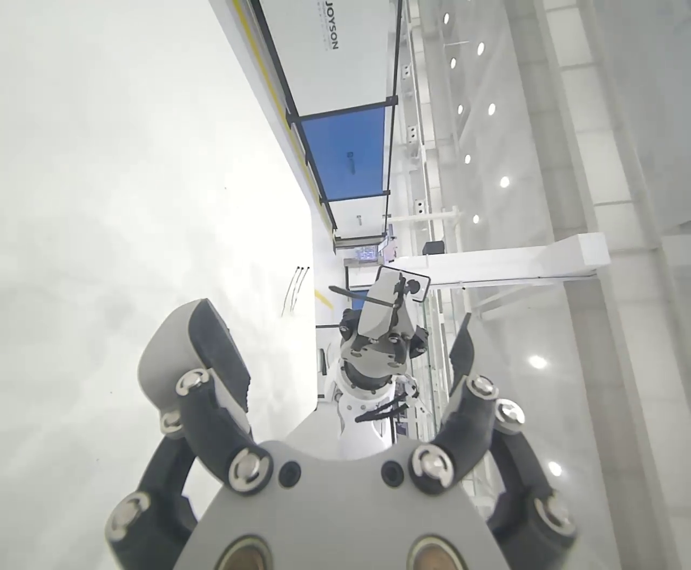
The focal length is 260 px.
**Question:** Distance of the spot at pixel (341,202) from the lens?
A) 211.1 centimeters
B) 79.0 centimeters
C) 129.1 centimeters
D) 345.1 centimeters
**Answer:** D

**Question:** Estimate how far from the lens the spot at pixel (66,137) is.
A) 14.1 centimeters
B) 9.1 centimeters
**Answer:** A

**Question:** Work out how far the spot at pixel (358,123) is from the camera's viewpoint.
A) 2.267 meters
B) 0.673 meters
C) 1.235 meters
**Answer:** A

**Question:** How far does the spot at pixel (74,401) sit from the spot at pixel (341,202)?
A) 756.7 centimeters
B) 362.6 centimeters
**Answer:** B

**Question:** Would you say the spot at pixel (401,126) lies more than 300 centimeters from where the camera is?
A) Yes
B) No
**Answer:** A

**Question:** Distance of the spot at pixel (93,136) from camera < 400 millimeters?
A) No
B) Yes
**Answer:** B

